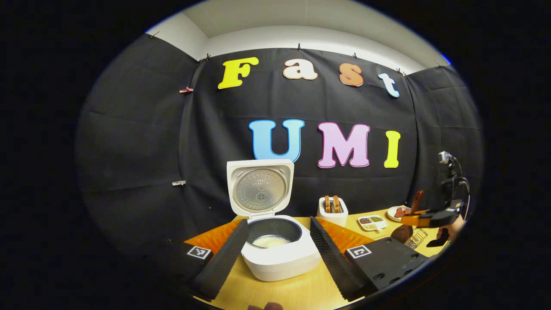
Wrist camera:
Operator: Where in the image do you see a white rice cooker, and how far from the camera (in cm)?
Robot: column 280, row 260, 23.4 cm
